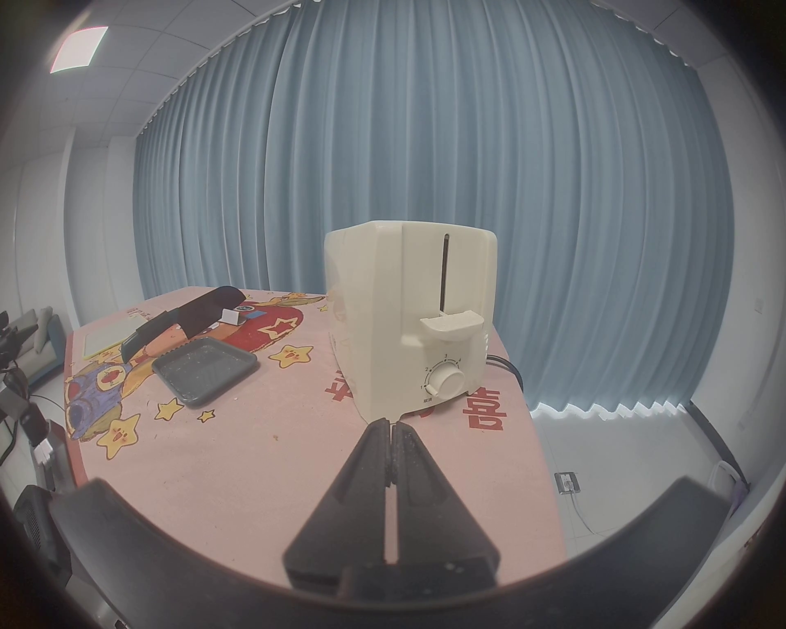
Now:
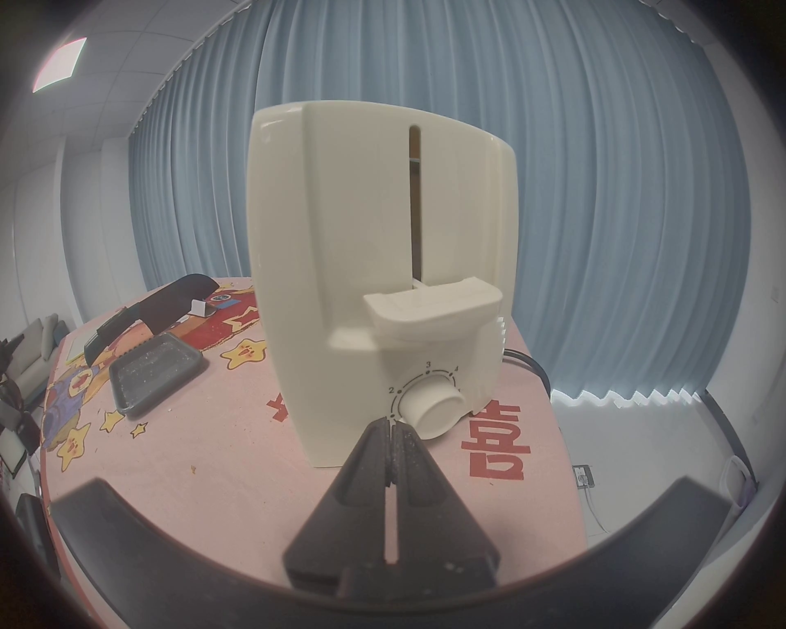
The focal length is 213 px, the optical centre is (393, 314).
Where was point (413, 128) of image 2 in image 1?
[446, 235]
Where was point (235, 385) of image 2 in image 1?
[292, 379]
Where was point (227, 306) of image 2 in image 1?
[255, 316]
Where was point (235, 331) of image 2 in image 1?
[273, 338]
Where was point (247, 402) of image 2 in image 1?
[308, 390]
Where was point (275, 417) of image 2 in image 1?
[334, 398]
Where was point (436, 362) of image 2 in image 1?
[450, 354]
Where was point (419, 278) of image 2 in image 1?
[442, 310]
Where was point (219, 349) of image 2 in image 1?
[264, 352]
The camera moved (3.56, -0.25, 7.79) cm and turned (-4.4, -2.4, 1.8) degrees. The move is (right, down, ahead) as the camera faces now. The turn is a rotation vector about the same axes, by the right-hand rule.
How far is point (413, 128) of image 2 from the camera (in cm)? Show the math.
In image 1: (446, 235)
Lens distortion: too large to triangulate
Estimated depth: about 6.0 cm
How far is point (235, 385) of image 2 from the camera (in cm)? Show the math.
In image 1: (292, 379)
Lens distortion: too large to triangulate
Estimated depth: about 15.5 cm
